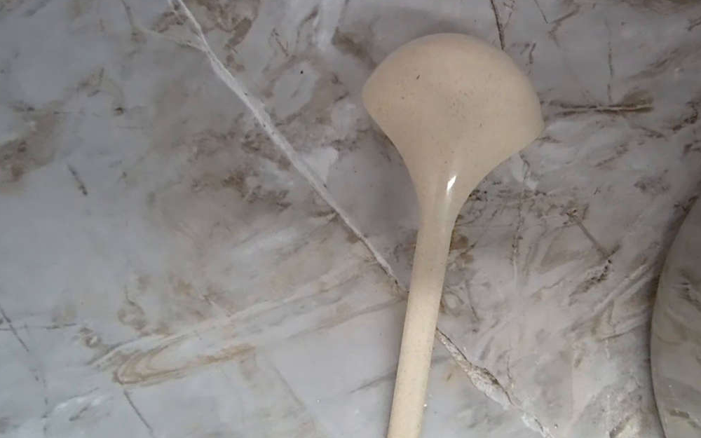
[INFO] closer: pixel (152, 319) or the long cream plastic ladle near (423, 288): the long cream plastic ladle near (423, 288)
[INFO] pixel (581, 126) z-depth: 257 mm
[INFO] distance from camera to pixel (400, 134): 216 mm
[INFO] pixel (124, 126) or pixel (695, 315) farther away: pixel (124, 126)
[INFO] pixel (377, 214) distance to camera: 262 mm
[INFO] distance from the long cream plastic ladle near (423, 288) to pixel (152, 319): 149 mm
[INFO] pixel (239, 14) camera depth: 282 mm
